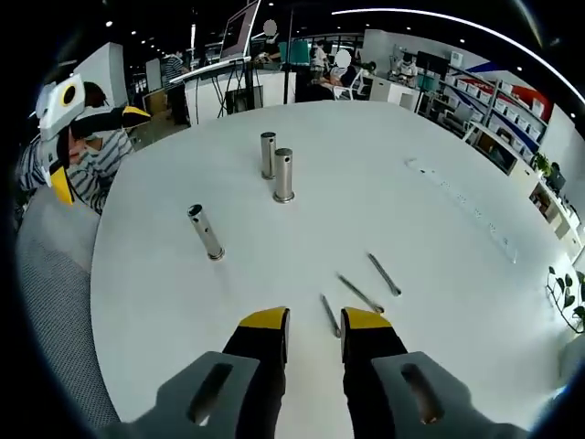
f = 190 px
Input: distance from camera to the point at (341, 92) in centimetres? Use a full sentence.
Output: The point at (341, 92) lies at roughly 194.6 cm from the camera.
Input: what depth is the point at (381, 126) at
(in centimetres) Use a full sentence.
Output: Measured from the camera, the point at (381, 126) is 47.1 cm away.
Input: From the camera, how far is the point at (299, 299) in centimetres? Use a full sentence.
Output: The z-distance from the camera to the point at (299, 299) is 15.7 cm.
Input: Let me know how far beyond the point at (228, 238) the point at (382, 106) sits along the viewing direction. (in centimetres) Use a full sentence.
Output: The distance from the camera to the point at (382, 106) exceeds that to the point at (228, 238) by 49.2 cm.
Input: Need the farther of the point at (377, 107) and the point at (292, 98) from the camera. Use a full sentence.
Output: From the camera's viewpoint, the farther of the point at (377, 107) and the point at (292, 98) is the point at (292, 98).
Input: How far apart, point to point, are the point at (382, 106) and the point at (341, 92) in centimetres? Use a full sentence.
Output: The straight-line distance between the point at (382, 106) and the point at (341, 92) is 166.8 cm.
